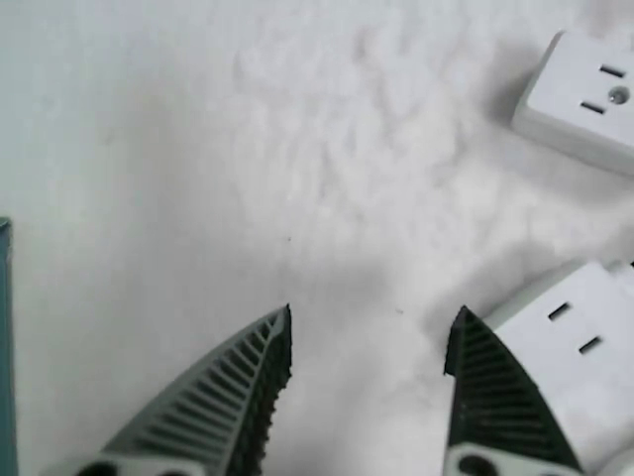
Q: Give me the range from the camera to the surface at [508, 450]. In centimetres, please.
A: 8.0 centimetres
Q: Kindly provide the distance between the surface at [508, 450] and the surface at [323, 264]. In centimetres, please.
A: 9.6 centimetres
Q: If I'm looking through this camera, how far away is the surface at [552, 112] (centimetres)?
A: 13.9 centimetres
